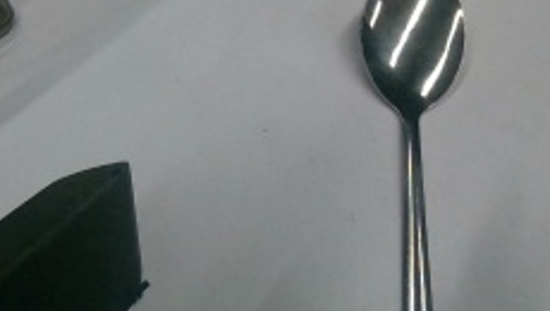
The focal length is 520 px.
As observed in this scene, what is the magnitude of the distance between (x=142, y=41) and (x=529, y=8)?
0.486 ft

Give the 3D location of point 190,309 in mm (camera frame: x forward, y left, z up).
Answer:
(133, 21, -38)

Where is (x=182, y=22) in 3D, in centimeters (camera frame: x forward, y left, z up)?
(19.4, 3.3, 4.8)

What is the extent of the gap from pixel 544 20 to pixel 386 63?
0.245 feet

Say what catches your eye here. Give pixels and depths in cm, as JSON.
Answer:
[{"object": "shiny metal spoon", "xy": [412, 49], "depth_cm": 16.9}]

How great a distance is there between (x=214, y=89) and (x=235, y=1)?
4.5cm

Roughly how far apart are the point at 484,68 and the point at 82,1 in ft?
0.492

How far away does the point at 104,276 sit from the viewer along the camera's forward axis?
0.075m

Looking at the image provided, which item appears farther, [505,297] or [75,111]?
[75,111]

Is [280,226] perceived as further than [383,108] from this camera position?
No

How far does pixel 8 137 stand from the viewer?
0.166 metres

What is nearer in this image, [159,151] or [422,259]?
[422,259]

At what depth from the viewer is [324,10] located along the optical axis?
19.6cm

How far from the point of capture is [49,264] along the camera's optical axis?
6.4 centimetres

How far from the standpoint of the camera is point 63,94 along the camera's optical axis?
17.6cm

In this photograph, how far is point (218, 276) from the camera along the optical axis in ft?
0.453

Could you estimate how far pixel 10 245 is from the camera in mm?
63

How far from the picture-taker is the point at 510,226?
0.142 m
